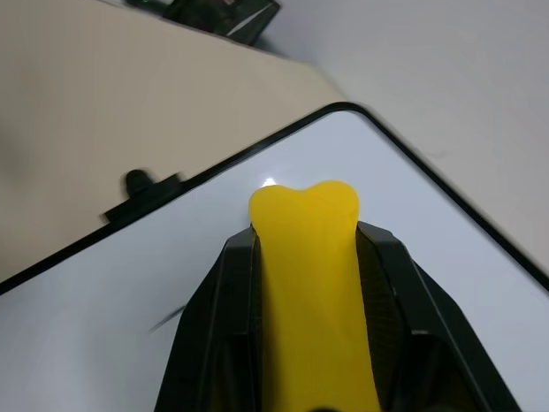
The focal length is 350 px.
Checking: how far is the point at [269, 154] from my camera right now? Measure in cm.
About 13.3 cm.
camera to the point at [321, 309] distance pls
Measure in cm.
Depth: 9.0 cm.
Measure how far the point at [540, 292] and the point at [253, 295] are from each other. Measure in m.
It's about 0.085 m.
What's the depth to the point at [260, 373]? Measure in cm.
About 6.6 cm from the camera.
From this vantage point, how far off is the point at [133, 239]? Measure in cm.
Roughly 12.1 cm from the viewpoint.
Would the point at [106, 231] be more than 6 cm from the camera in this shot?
Yes
